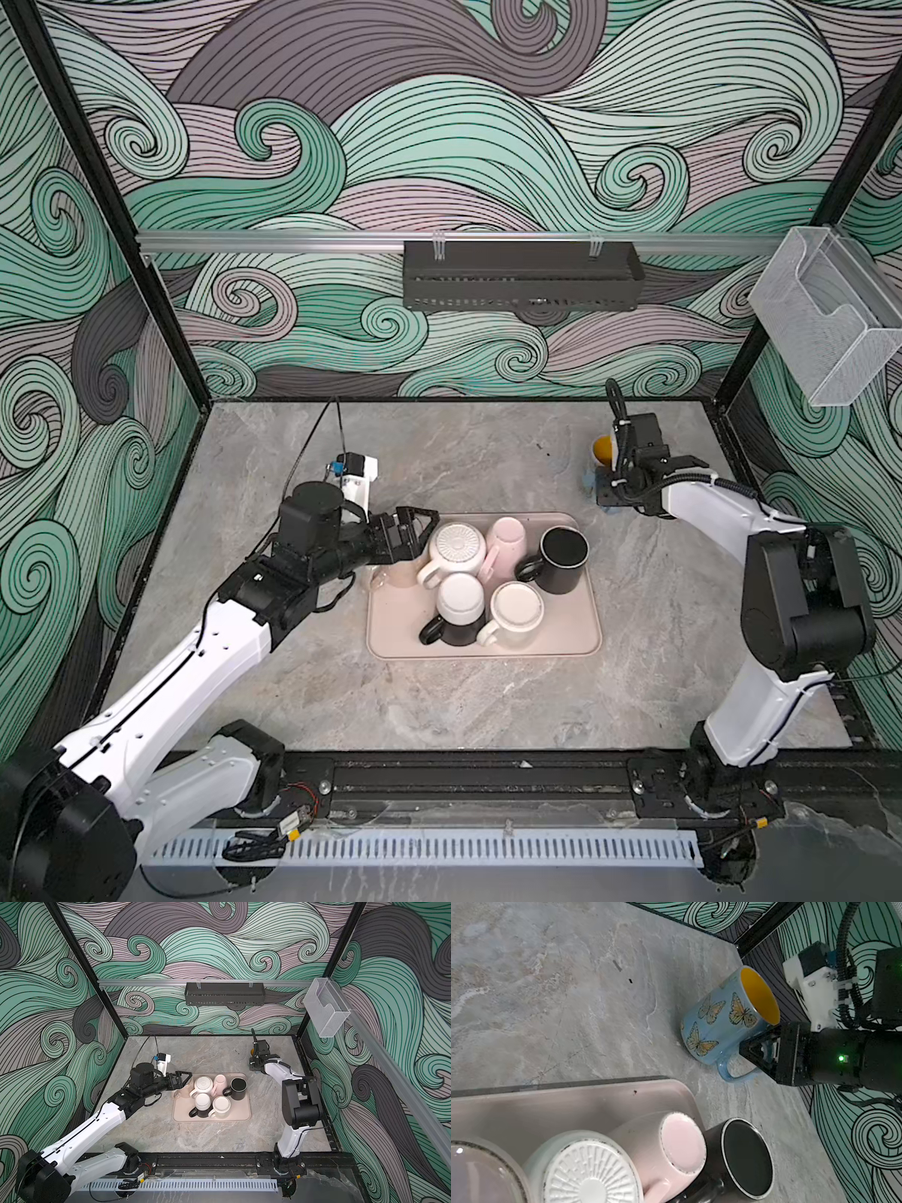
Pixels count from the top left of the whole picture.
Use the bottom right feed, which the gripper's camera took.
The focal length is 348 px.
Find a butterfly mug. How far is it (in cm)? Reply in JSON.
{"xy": [723, 1018], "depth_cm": 45.2}
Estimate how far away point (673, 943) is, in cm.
63.0
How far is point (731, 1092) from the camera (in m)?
0.556
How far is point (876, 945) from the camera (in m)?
0.679
